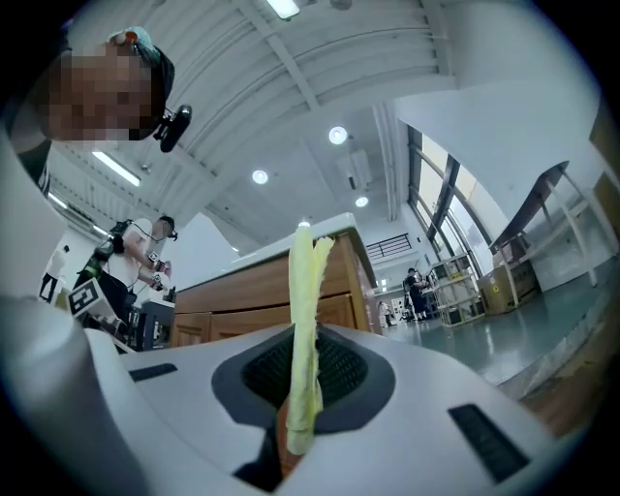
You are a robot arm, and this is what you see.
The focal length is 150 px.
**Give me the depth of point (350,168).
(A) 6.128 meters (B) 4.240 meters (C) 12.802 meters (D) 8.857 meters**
(B) 4.240 meters

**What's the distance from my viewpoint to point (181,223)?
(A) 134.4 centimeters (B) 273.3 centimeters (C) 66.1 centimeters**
(B) 273.3 centimeters

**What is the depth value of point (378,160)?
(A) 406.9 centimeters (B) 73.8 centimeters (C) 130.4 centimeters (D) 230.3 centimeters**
(A) 406.9 centimeters

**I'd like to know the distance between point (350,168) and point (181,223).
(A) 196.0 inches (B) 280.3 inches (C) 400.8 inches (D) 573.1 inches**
(A) 196.0 inches

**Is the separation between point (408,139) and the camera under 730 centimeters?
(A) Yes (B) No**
(A) Yes

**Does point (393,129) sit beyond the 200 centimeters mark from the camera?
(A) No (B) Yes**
(B) Yes

